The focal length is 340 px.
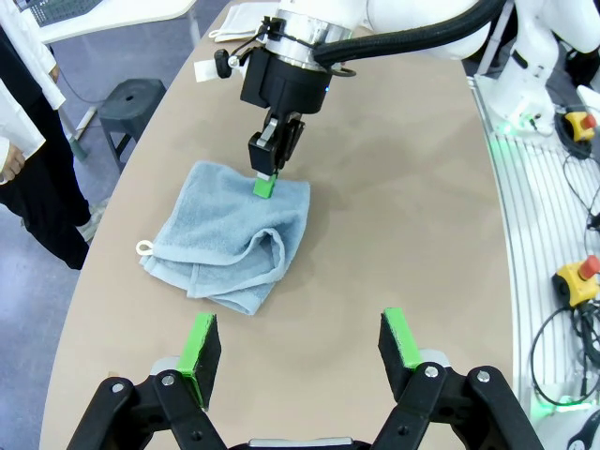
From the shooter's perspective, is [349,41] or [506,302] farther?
[506,302]

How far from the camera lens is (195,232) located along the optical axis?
17.18 inches

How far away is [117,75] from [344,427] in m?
2.567

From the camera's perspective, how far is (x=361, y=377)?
0.358 metres

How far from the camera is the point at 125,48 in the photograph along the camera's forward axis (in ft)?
7.282

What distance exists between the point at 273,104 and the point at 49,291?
157.4cm

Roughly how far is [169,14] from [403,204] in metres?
0.837

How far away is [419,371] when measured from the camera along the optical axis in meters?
0.093

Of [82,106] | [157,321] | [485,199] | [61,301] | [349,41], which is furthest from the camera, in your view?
[82,106]

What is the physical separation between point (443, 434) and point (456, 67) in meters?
0.702

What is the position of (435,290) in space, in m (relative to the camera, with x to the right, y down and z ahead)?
(0.173, 0.075, 0.406)

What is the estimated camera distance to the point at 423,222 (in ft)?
1.481

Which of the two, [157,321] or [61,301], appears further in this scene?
[61,301]

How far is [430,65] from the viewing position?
63.5 cm

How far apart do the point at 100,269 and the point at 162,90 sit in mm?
1171

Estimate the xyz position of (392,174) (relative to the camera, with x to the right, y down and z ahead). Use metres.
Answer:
(0.139, -0.084, 0.491)

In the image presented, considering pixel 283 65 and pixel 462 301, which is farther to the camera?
pixel 462 301

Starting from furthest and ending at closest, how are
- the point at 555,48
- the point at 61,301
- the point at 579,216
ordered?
the point at 61,301, the point at 579,216, the point at 555,48

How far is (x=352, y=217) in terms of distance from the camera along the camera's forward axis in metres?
0.455

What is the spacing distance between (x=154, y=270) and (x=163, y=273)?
0.55 inches

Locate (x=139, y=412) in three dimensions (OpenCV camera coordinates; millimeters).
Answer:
(-47, 54, 83)

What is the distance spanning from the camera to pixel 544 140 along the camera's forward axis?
0.715m

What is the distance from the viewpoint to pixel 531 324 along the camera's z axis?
51.3 cm
